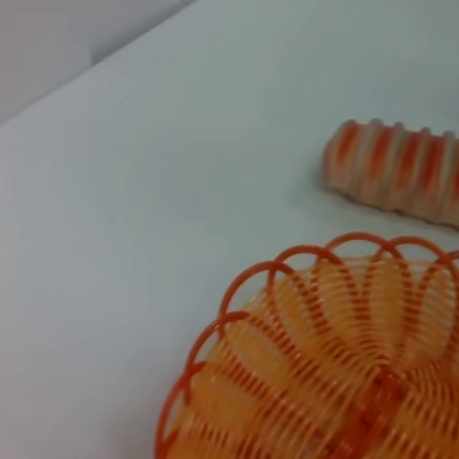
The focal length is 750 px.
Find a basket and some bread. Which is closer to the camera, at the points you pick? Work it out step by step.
Basket: at (369, 406), depth ~ 31.2 cm
Bread: at (448, 177), depth ~ 40.5 cm
Compare the depths: 31.2 < 40.5
Answer: basket
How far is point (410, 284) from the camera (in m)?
0.34
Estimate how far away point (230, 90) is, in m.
0.53
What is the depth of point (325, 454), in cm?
29.5
